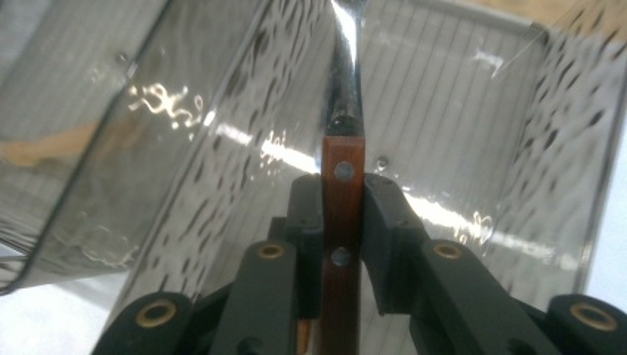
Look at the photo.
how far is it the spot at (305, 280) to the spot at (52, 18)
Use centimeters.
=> About 28.5 centimeters
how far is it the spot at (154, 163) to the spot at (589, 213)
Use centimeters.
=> About 20.2 centimeters
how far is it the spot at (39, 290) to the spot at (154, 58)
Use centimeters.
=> About 16.7 centimeters
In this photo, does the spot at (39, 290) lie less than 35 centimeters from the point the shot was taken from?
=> Yes
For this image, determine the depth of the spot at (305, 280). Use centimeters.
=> About 7.2 centimeters
